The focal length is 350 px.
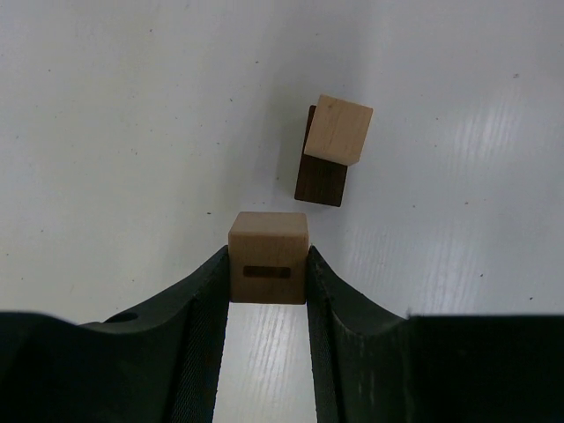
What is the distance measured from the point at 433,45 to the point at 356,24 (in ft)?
0.180

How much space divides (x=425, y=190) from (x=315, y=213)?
3.10 inches

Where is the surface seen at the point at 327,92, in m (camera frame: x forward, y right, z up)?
(0.241, 0.032, 0.085)

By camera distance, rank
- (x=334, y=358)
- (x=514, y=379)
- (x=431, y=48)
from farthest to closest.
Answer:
(x=431, y=48)
(x=334, y=358)
(x=514, y=379)

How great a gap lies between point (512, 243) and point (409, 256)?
0.073 metres

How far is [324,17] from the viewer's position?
238mm

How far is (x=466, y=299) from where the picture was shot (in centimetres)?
24.5

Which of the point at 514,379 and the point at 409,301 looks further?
the point at 409,301

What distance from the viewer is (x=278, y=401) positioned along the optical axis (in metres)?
0.254

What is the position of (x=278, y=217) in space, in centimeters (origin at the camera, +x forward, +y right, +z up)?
(15.0, -0.2, -0.1)

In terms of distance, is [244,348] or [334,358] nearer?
[334,358]

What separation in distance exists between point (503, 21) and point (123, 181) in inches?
11.31

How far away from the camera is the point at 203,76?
243 millimetres

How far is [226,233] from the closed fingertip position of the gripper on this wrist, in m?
0.104

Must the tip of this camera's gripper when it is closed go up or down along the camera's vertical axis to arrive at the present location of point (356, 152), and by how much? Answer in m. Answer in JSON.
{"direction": "up", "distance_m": 0.050}

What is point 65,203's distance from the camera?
0.822ft

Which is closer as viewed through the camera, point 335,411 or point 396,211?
point 335,411

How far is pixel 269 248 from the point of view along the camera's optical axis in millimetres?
131

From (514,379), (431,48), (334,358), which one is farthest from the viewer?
(431,48)

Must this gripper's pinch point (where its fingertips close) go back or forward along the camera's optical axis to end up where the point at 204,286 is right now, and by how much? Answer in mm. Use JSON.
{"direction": "back", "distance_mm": 49}

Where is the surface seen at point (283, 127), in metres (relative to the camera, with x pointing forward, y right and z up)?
(0.243, 0.001, 0.061)

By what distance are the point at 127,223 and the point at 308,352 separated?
16.2cm

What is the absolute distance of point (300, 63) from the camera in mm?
240

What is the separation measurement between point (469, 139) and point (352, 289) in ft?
0.636

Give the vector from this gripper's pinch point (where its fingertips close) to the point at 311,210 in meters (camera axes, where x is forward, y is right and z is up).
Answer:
(0.096, 0.027, 0.020)

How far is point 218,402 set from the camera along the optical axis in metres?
0.255

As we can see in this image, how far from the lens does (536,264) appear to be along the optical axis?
0.242 metres
